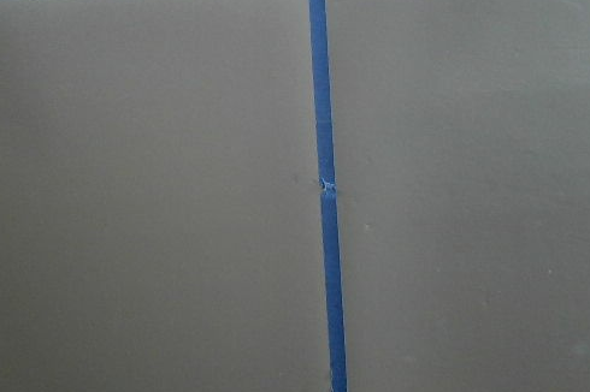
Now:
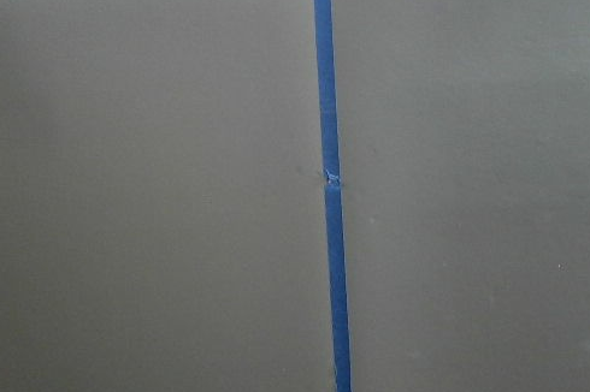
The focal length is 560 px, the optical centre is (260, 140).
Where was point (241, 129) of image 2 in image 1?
[239, 138]
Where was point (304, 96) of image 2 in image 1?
[300, 107]
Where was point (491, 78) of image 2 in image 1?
[482, 89]
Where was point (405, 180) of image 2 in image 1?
[398, 188]
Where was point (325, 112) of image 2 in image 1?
[321, 122]
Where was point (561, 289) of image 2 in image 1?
[552, 294]
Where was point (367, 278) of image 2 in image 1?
[362, 284]
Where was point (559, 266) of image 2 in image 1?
[549, 272]
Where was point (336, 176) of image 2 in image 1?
[331, 184]
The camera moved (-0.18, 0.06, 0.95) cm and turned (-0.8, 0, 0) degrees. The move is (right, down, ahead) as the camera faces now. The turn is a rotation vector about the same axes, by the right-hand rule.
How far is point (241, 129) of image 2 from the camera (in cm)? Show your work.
In image 1: (239, 138)
Lens distortion: small
Without the rotation = (239, 138) rotated by (0.8, 0, 0) degrees = (239, 130)
Parallax in x = 239 - 241 = -2 px, too small to triangulate
Depth by eye ~ 33.3 cm
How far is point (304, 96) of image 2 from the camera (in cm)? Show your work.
In image 1: (300, 107)
Lens distortion: small
Without the rotation = (300, 107) rotated by (0.8, 0, 0) degrees = (300, 99)
Parallax in x = 300 - 304 = -4 px, too small to triangulate
Depth by eye ~ 33.2 cm
